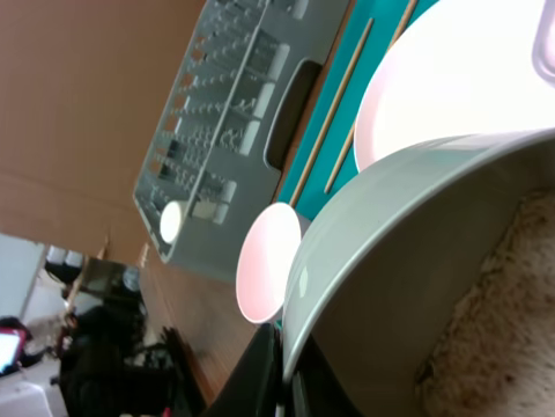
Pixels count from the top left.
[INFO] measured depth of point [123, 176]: 97.7 centimeters.
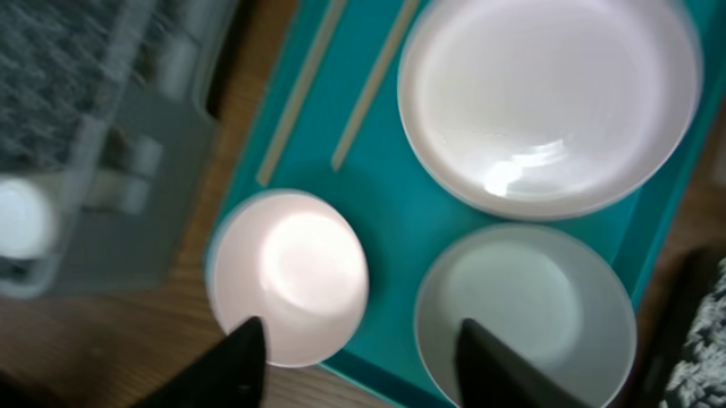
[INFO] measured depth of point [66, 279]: 25.6 centimeters.
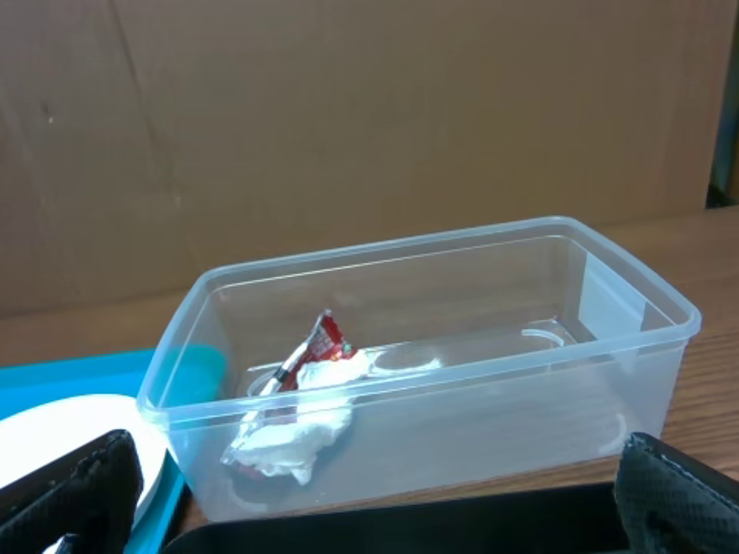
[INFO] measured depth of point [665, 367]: 27.4 centimeters.
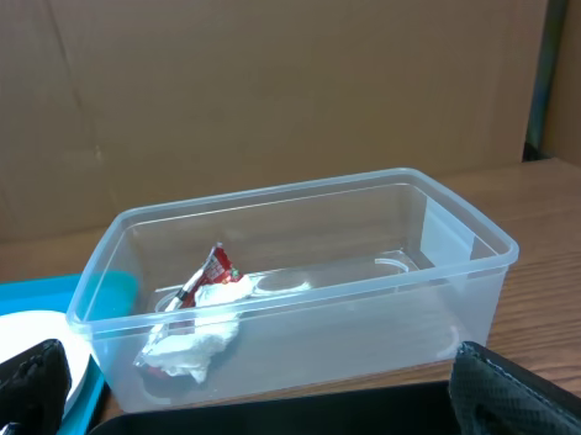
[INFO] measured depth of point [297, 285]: 42.9 centimeters.
